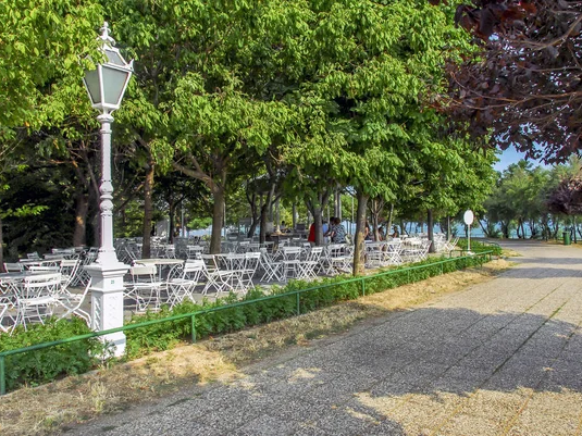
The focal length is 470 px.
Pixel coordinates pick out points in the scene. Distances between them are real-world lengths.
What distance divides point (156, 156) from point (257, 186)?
32.3ft

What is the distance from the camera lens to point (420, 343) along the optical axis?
6302 millimetres

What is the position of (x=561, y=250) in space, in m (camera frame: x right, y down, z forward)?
(16.89, 2.03, 28.69)

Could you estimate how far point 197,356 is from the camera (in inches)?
220

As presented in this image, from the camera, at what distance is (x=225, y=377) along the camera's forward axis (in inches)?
196

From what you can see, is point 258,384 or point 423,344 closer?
point 258,384

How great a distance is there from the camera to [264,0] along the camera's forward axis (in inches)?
333

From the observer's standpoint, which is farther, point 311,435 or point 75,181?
point 75,181

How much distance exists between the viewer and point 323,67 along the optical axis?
9199 millimetres

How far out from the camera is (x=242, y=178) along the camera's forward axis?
21.6 metres

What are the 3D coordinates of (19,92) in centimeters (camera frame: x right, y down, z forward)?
(-299, -137, 519)

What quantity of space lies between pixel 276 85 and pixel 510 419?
8214mm

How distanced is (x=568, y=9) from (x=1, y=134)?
875cm

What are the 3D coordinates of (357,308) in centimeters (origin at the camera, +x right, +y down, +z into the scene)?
(120, 163, 841)

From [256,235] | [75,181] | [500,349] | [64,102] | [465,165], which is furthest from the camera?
[256,235]

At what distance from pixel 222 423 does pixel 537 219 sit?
1942 inches

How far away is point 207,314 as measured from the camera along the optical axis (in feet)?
20.9

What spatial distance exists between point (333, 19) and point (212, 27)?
7.55ft

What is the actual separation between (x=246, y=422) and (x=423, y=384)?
6.31ft

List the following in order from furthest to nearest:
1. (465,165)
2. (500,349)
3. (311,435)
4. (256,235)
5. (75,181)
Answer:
(256,235)
(75,181)
(465,165)
(500,349)
(311,435)

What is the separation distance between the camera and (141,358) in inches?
217

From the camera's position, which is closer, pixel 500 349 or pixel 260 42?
pixel 500 349

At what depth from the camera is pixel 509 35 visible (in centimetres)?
375
